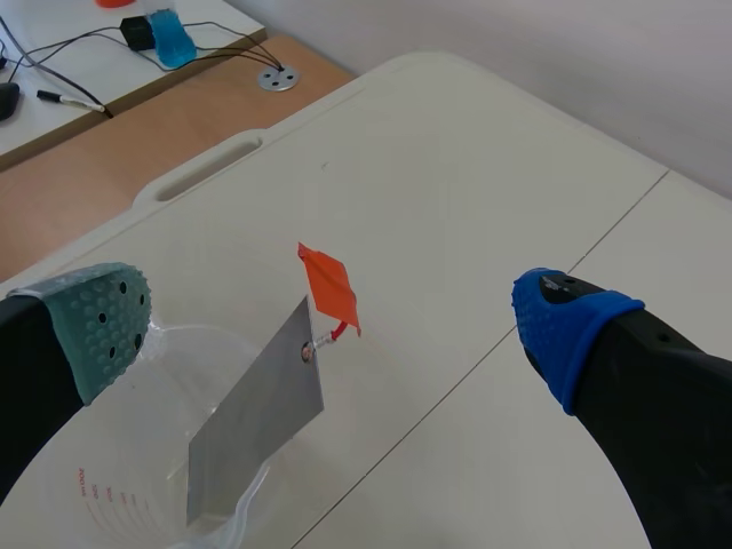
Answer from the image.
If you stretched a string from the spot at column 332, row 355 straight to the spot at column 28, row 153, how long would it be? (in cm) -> 73.4 cm.
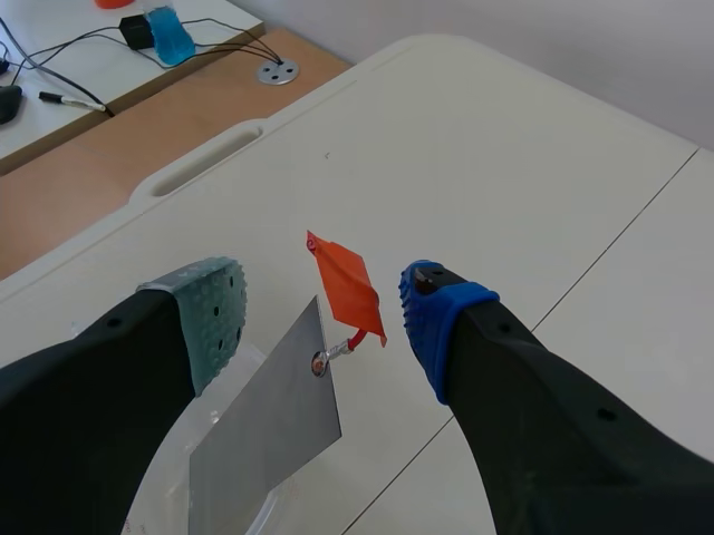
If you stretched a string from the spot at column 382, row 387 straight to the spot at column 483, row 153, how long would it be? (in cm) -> 20.0 cm.
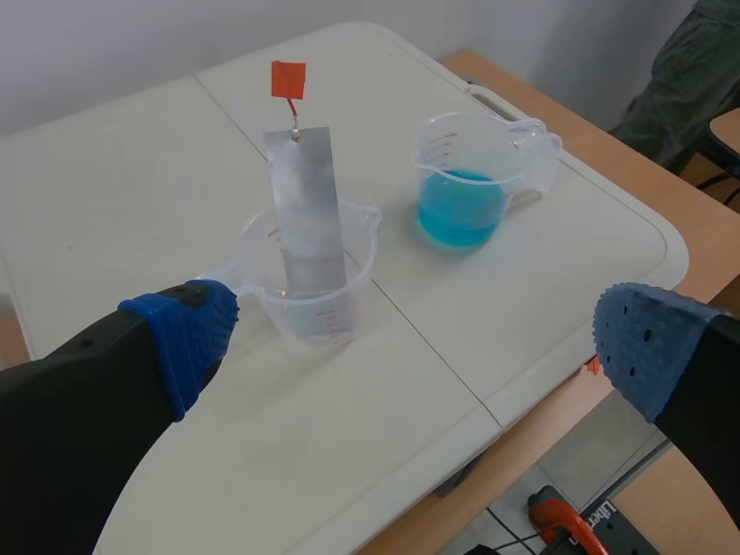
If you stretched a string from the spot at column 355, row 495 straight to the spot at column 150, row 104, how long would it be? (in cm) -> 48.8 cm.
